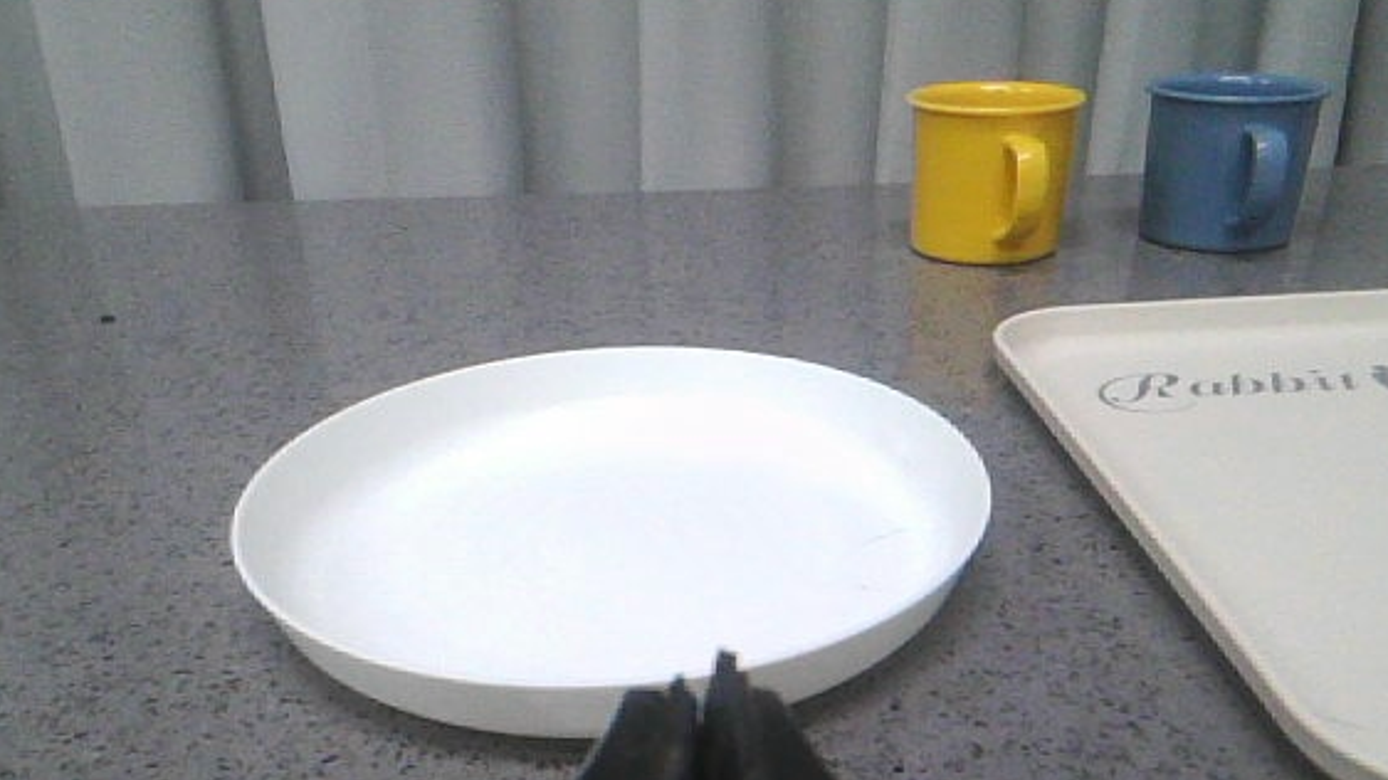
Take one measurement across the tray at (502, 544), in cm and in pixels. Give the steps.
Physical span ≈ 17.5 cm
Edge pixels: (255, 596), (986, 475)
Span in pixels = √((986 - 255)² + (596 - 475)²) = 741 px
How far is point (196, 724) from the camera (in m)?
0.252
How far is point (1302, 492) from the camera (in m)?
0.325
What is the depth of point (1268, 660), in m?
0.258
